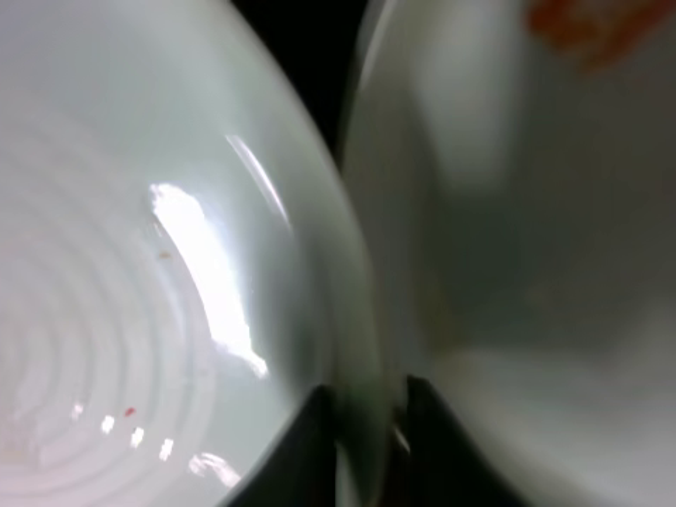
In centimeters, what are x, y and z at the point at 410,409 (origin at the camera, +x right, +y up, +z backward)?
(1.3, -2.8, -8.2)

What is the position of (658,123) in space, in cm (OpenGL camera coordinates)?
(7.6, 3.1, -10.4)

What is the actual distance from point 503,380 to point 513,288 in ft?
0.080

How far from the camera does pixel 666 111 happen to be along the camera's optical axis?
0.103 metres

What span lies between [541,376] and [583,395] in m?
0.012

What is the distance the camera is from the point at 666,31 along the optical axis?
9.9cm

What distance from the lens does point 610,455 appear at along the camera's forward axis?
11.7 centimetres

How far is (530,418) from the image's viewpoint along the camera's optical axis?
0.117 metres

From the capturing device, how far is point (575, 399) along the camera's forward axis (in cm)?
11.6

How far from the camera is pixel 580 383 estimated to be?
0.379 feet

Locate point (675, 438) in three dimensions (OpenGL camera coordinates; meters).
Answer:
(0.087, -0.048, -0.113)

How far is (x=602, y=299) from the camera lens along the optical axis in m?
0.112

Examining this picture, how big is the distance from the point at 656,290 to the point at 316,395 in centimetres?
8.9

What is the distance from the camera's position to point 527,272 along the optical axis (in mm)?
116

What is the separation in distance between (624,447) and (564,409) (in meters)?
0.019

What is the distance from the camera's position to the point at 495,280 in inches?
4.64

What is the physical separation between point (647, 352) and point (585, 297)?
0.021m
